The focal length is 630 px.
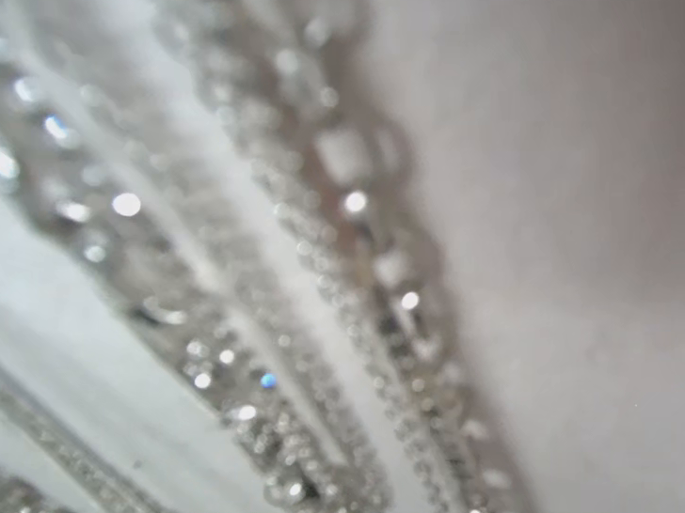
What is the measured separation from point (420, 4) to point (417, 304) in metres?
0.026

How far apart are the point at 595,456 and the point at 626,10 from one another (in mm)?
46

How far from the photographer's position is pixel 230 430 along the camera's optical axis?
8.2 cm

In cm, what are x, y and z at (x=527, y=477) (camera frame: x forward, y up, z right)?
(7.2, -2.5, 2.2)

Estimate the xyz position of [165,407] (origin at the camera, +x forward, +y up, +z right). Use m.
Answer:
(0.086, -0.017, -0.020)

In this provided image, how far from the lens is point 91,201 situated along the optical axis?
6.4cm

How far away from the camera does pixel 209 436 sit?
0.287 feet

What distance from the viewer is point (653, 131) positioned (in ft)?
0.139

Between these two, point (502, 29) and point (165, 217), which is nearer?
point (502, 29)

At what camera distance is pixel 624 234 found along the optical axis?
0.049 metres

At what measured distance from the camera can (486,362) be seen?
0.205 feet

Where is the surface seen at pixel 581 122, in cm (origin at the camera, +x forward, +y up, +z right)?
(4.4, 0.9, 1.8)

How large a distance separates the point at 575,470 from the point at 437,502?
0.063ft

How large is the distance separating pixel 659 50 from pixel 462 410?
0.041 meters

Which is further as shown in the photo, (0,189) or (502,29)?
(0,189)

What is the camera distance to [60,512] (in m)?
0.115

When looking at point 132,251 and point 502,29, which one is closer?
point 502,29

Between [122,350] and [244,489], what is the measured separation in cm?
2.7

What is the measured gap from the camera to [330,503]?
0.085 metres

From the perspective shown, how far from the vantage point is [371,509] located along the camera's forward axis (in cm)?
8.5

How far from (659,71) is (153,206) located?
44 mm
